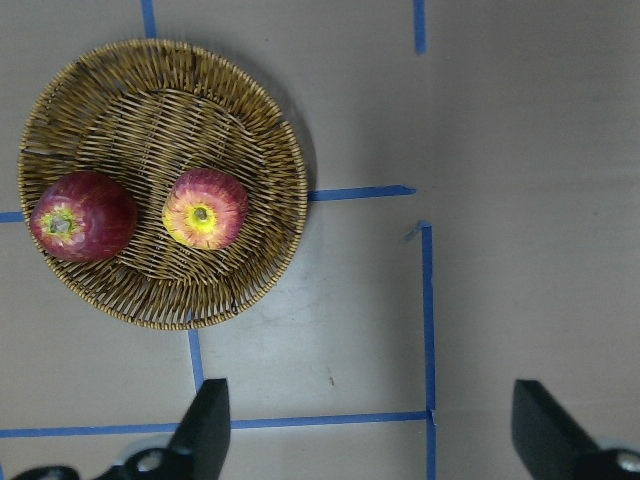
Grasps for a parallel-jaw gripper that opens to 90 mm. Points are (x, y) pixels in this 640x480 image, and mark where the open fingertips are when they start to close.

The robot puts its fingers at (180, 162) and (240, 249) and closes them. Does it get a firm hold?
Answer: Yes

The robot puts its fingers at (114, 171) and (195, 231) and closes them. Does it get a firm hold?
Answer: No

